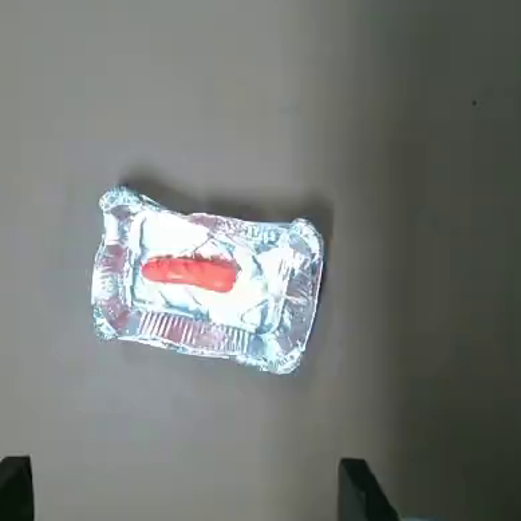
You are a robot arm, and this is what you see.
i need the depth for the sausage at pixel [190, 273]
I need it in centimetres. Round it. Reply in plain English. Along the camera's viewing axis, the sausage at pixel [190, 273] is 53 centimetres out.
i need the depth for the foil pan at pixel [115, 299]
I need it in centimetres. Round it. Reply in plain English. Along the camera's viewing axis, the foil pan at pixel [115, 299] is 53 centimetres out.
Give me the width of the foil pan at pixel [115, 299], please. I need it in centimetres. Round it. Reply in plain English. The foil pan at pixel [115, 299] is approximately 14 centimetres in width.
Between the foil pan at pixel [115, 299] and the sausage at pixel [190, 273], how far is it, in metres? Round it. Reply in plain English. Going straight from the sausage at pixel [190, 273] to the foil pan at pixel [115, 299] covers 0.08 metres.
